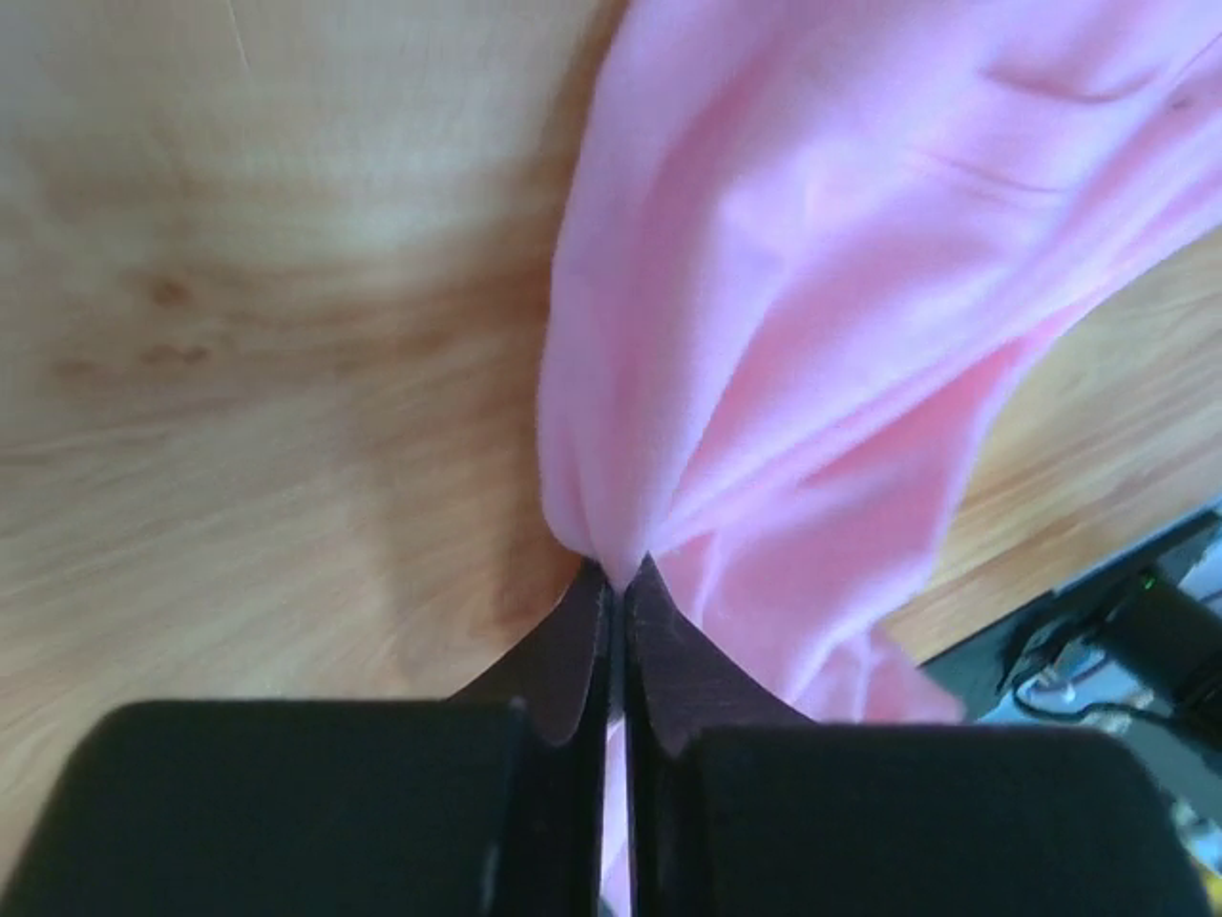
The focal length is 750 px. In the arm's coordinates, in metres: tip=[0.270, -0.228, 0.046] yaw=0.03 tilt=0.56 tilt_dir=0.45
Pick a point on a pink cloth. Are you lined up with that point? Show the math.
Pink cloth: at (846, 209)
Spot straight below the gripper: (580, 519)
Gap right in the image ≈ 0.076 m
Gap up in the image ≈ 0.051 m
Image right, in the arm's axes = (cos(yaw), sin(yaw)) = (cos(0.03), sin(0.03)) = (1.000, 0.030)
Image up, in the arm's axes = (-sin(yaw), cos(yaw)) = (-0.030, 1.000)
Move = gap right · image right + gap up · image up = 0.076 · (1.000, 0.030) + 0.051 · (-0.030, 1.000) = (0.074, 0.053) m
New position = tip + move = (0.270, -0.228) + (0.074, 0.053) = (0.344, -0.175) m
Length of the move = √(0.074² + 0.053²) = 0.091 m
Lined up (within 0.02 m)? 0.091 ≥ 0.02, so no
